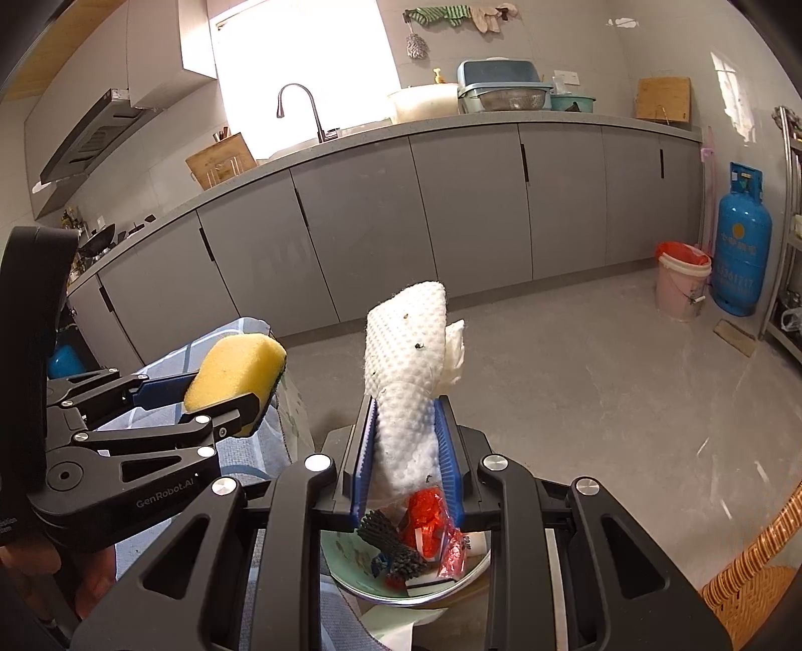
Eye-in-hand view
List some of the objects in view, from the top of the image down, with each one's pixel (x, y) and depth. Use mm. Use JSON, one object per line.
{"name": "wooden cutting board", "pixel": [227, 158], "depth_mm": 1198}
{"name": "red plastic wrapper", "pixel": [427, 518], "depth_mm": 330}
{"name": "red plastic wrapper", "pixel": [453, 555], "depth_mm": 272}
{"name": "green trash bin", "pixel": [348, 558], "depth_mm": 295}

